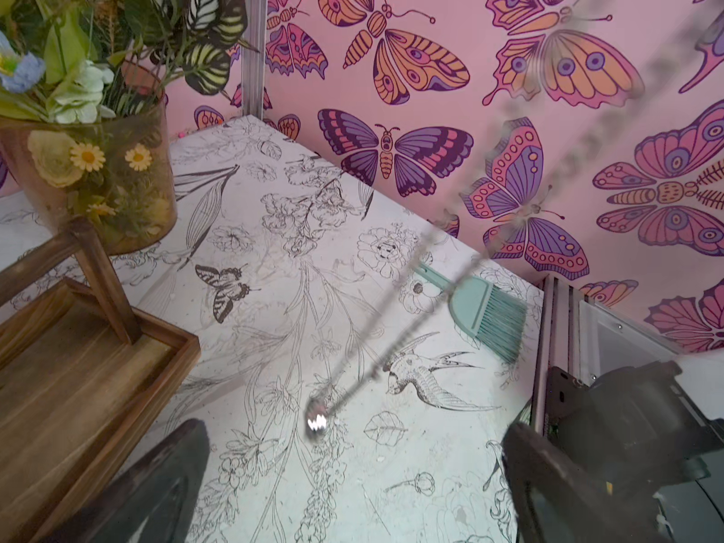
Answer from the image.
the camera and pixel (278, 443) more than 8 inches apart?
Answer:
yes
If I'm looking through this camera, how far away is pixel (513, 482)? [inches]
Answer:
Close to 3.6 inches.
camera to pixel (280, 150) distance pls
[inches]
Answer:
About 24.7 inches from the camera.
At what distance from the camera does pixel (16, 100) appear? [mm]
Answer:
Roughly 245 millimetres from the viewpoint.
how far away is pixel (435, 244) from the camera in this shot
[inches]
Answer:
Roughly 22.3 inches from the viewpoint.
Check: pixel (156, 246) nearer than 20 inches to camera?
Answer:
yes
